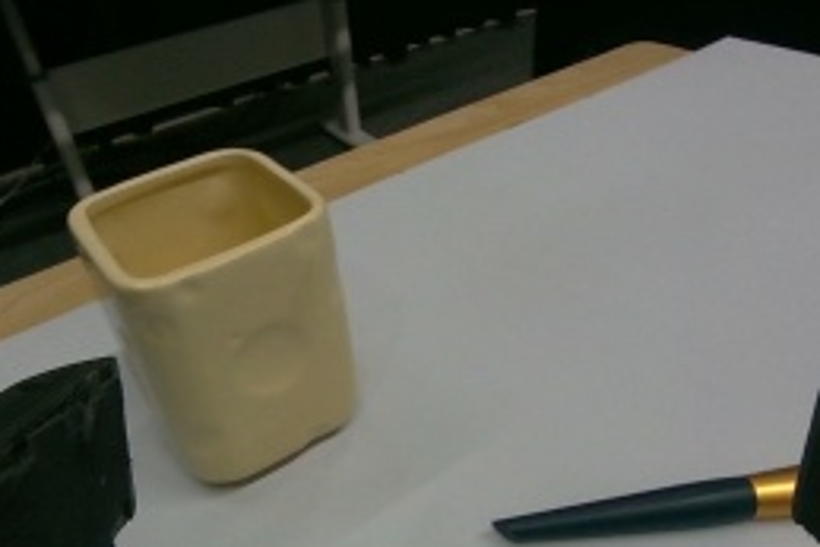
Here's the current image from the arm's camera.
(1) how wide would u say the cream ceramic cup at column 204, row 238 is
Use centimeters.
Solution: 8.0 cm, roughly.
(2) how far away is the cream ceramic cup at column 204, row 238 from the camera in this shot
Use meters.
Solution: The camera is 0.308 m from the cream ceramic cup at column 204, row 238.
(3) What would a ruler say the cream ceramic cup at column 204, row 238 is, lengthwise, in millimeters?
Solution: Best guess, 129 mm.
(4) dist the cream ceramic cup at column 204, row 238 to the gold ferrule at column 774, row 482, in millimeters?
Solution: Around 256 mm.
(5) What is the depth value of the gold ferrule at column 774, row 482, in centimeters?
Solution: 26.2 cm from the camera.
